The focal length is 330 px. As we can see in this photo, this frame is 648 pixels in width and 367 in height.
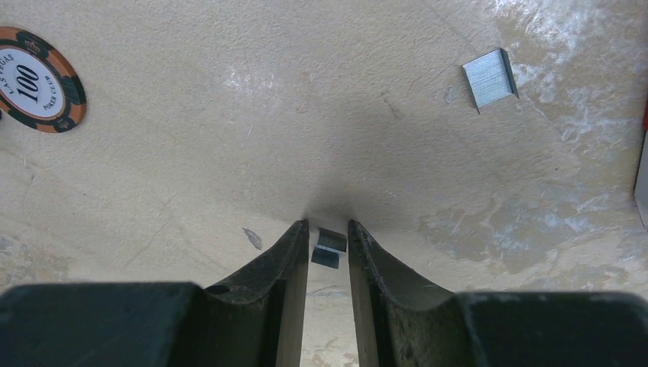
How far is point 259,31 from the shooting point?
0.11 m

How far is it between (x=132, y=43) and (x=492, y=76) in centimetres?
12.3

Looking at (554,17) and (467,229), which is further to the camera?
(467,229)

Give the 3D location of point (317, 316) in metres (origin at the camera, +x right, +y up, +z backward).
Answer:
(-0.007, -0.074, -0.191)

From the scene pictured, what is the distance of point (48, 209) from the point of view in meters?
0.17

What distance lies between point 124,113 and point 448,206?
137mm

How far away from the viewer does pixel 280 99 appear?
120 millimetres

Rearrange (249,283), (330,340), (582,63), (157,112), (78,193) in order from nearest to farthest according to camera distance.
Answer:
(249,283)
(582,63)
(157,112)
(78,193)
(330,340)

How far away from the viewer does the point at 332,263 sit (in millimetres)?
155

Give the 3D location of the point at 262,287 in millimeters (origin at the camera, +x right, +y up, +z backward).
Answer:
(-16, -23, -77)

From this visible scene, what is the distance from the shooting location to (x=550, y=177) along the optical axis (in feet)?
0.41

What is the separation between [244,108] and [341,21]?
4.7 cm

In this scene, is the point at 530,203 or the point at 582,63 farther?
the point at 530,203

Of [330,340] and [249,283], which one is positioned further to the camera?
[330,340]

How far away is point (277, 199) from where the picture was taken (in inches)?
5.76

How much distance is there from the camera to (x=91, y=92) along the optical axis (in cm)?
12.7

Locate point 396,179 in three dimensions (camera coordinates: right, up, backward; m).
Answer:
(0.027, 0.004, -0.134)

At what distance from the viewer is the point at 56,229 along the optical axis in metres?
0.17

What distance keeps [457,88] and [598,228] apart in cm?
8.9

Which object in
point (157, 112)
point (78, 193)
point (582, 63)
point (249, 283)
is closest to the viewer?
point (249, 283)

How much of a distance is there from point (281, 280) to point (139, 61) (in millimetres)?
95

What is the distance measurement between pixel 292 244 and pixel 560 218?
110 mm

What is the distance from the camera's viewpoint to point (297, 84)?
0.12 m
